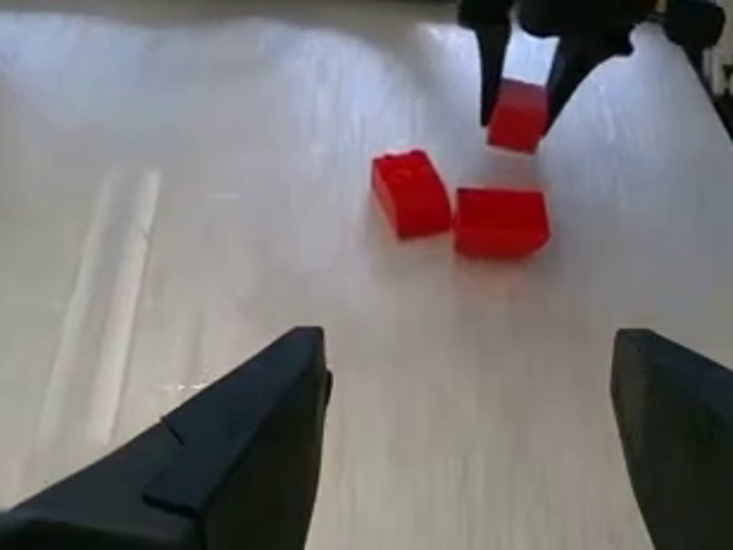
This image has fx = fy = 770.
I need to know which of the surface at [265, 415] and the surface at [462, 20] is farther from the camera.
surface at [462, 20]
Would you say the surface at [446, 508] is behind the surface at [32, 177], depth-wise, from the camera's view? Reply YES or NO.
NO
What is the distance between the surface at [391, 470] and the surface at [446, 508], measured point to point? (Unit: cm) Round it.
3
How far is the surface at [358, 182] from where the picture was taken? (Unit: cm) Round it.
45
